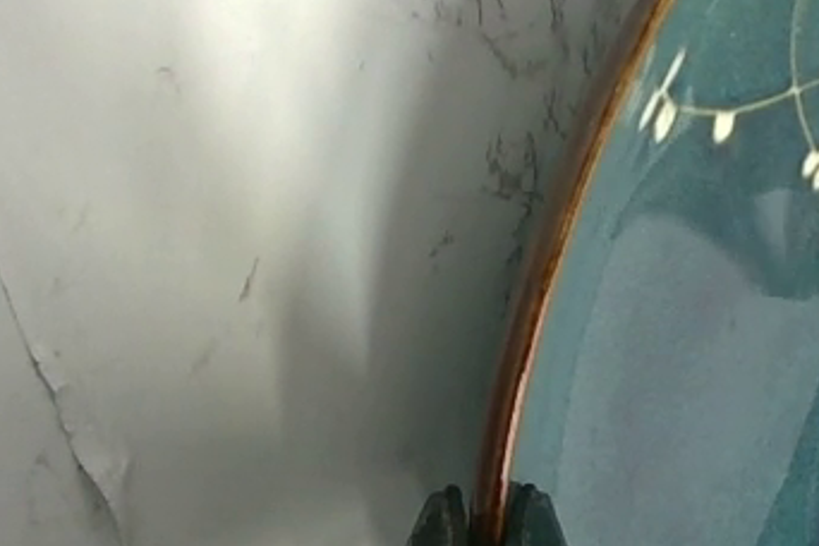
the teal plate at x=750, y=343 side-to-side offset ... 6.3 cm right
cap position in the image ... not in view
